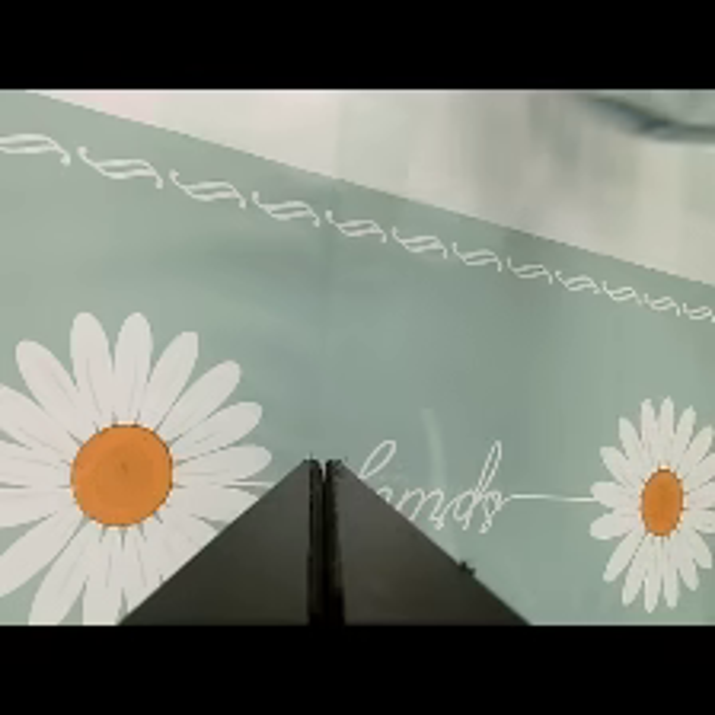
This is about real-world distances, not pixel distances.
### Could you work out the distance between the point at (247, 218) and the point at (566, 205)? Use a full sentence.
The vector from the point at (247, 218) to the point at (566, 205) has a length of 18.6cm.

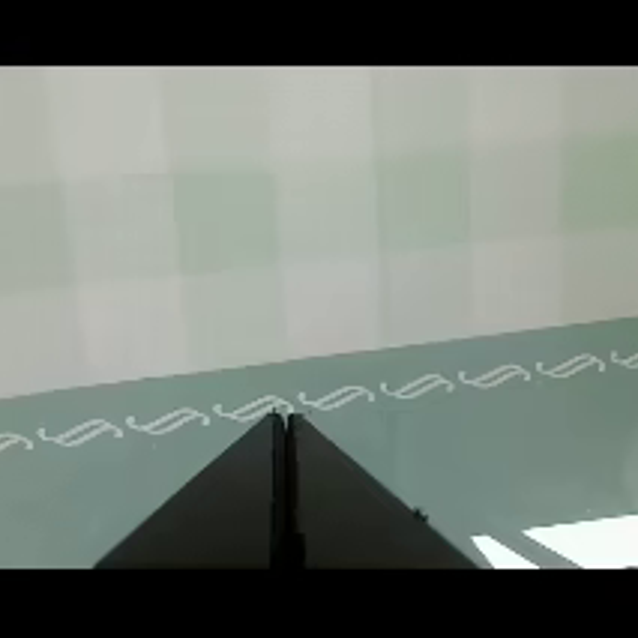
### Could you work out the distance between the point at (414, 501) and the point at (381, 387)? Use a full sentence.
The vector from the point at (414, 501) to the point at (381, 387) has a length of 5.7cm.

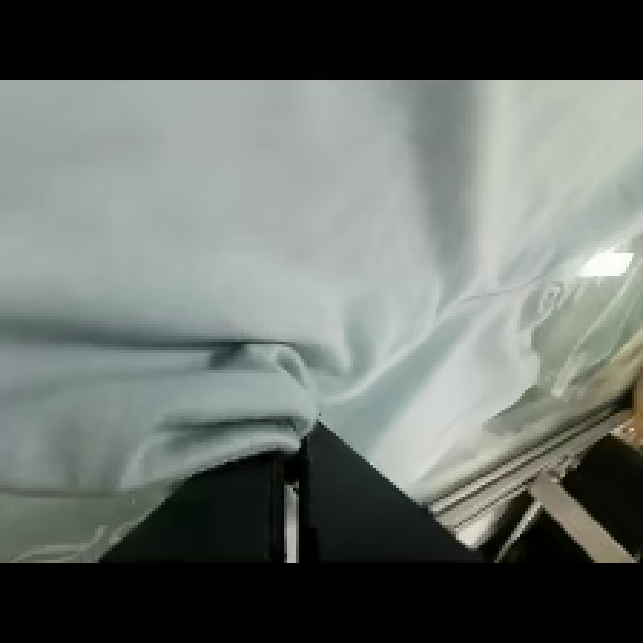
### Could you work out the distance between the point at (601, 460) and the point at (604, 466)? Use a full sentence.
The vector from the point at (601, 460) to the point at (604, 466) has a length of 0.5cm.

